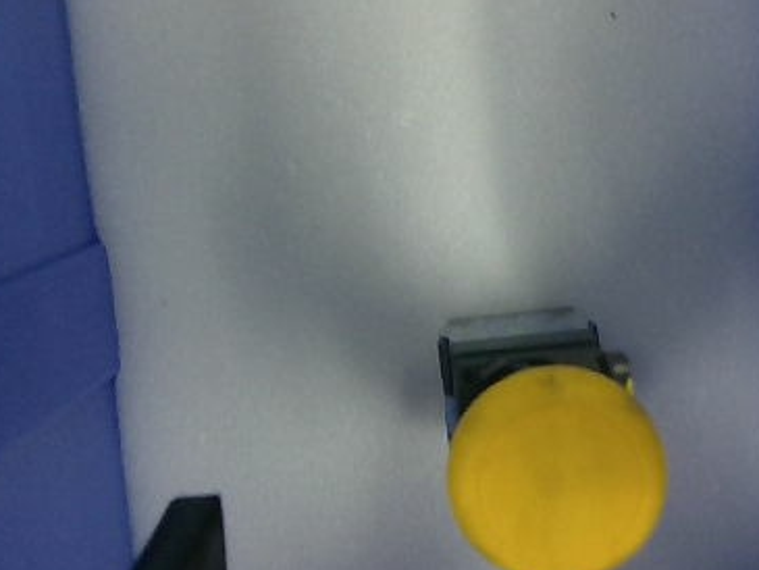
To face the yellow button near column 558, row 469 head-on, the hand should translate 8 mm right and 6 mm up.
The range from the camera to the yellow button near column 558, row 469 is 163 mm.
